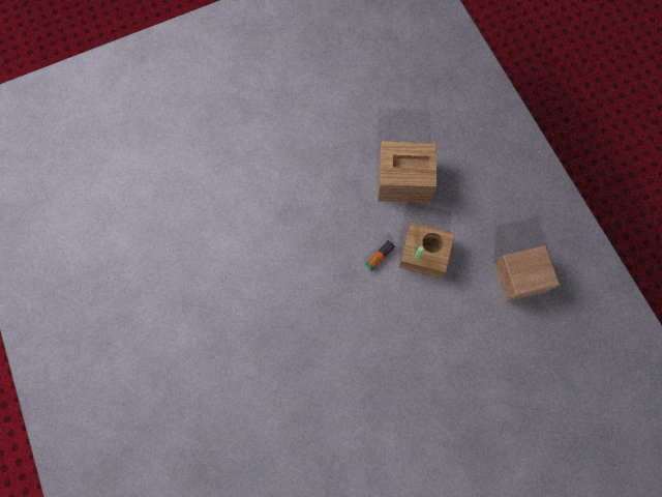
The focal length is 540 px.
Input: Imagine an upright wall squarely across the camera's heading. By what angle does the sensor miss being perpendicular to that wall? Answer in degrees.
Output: 16 deg
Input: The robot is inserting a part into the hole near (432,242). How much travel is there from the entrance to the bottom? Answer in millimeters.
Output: 27 mm
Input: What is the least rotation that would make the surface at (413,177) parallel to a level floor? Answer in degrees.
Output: 0 deg
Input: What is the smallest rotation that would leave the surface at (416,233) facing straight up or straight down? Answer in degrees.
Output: 0 deg
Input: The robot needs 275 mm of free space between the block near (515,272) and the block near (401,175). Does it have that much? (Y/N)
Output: N
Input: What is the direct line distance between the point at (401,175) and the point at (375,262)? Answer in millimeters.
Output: 126 mm
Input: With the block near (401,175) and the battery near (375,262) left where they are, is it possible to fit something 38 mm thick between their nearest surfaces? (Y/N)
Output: Y
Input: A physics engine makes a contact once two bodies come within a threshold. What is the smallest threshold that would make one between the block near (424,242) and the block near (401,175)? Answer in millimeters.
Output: 44 mm
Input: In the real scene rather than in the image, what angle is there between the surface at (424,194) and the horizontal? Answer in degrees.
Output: 90 deg
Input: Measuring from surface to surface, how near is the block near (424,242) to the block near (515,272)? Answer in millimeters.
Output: 67 mm
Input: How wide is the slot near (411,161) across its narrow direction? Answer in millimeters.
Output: 18 mm
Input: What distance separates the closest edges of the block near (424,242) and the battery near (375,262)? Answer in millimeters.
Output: 13 mm
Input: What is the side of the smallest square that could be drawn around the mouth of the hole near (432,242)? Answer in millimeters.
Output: 29 mm
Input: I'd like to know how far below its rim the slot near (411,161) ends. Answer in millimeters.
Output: 12 mm
